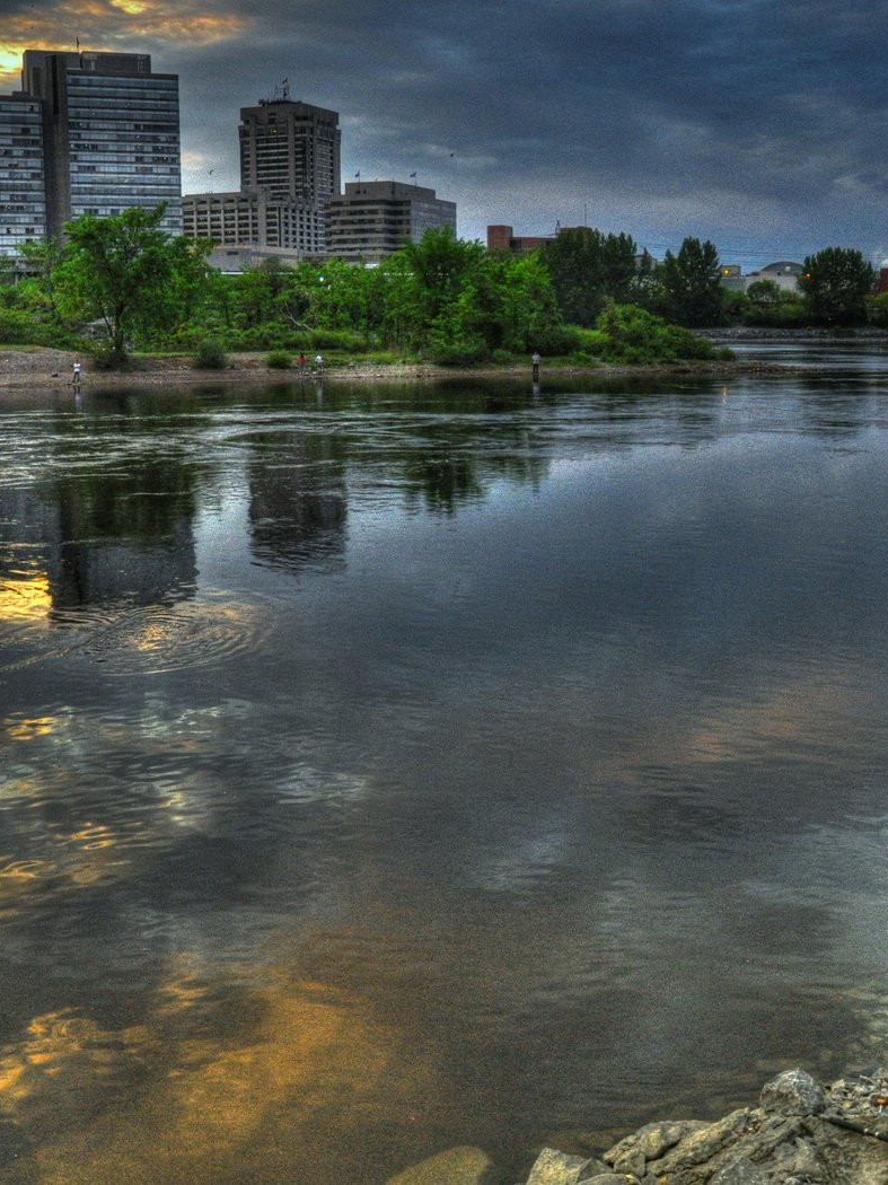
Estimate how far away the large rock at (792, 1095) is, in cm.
663.7
